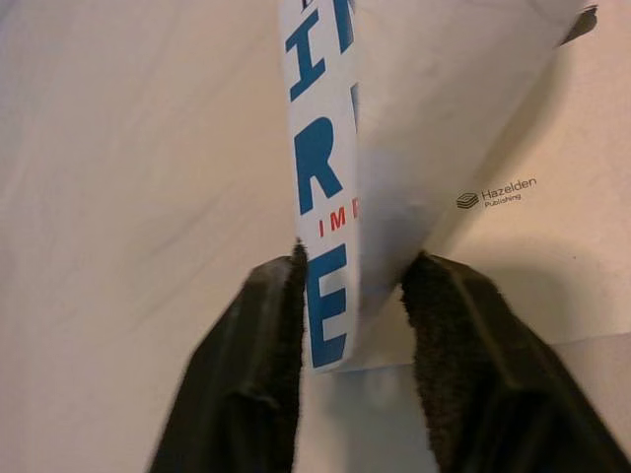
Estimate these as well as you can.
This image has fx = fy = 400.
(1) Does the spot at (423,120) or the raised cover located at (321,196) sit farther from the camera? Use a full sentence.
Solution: In terms of distance to the camera, between the spot at (423,120) and the raised cover located at (321,196) the larger belongs to the raised cover located at (321,196).
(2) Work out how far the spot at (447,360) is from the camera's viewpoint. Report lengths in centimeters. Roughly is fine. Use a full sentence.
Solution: Looking through the camera, the spot at (447,360) is about 7 centimeters away.
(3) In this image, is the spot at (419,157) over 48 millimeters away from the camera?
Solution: yes
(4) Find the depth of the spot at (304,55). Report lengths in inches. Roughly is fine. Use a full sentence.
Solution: The estimated depth of the spot at (304,55) from the camera is 5 inches.
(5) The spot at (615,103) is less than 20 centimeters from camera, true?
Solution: yes
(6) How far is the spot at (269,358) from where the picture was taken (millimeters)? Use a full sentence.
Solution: The spot at (269,358) lies at roughly 63 millimeters from the camera.
